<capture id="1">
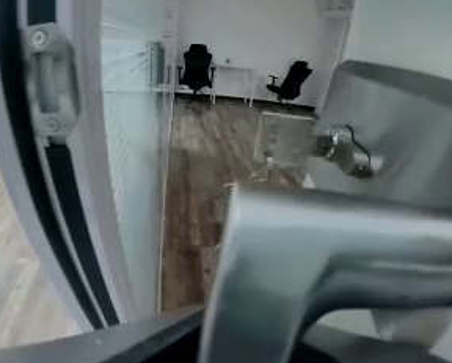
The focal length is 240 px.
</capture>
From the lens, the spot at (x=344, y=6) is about 4.1 meters away.
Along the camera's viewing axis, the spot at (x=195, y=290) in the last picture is 1.2 meters out.
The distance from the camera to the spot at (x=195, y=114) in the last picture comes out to 3.9 meters.
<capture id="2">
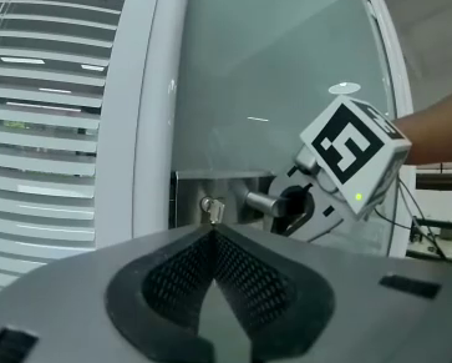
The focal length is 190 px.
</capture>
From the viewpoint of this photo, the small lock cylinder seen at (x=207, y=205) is 0.2 meters away.
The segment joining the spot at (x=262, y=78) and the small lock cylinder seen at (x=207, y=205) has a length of 0.2 meters.
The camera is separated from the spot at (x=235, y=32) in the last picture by 0.2 meters.
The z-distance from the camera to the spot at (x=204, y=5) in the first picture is 4.0 meters.
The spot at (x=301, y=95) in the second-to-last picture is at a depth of 5.2 meters.
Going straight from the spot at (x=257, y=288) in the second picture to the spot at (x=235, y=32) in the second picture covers 0.3 meters.
